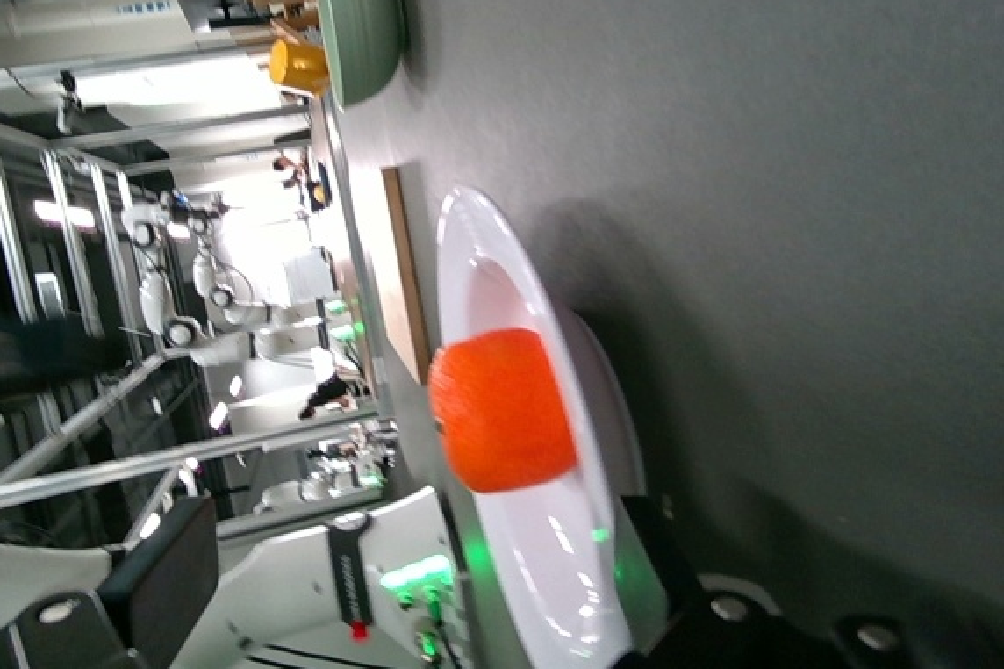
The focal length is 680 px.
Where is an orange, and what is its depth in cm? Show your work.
Position in the image: (490, 385)
Endpoints: (475, 338), (522, 487)
Size in pixels = √((522 - 475)² + (487 - 338)²) = 156 px
Physical size ≈ 6.1 cm
Distance = focal length · physical size / size in pixels = 680 · 6.1 / 156 = 26.6 cm
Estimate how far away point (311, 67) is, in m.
0.971
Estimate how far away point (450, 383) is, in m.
0.270
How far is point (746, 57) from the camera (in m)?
0.146
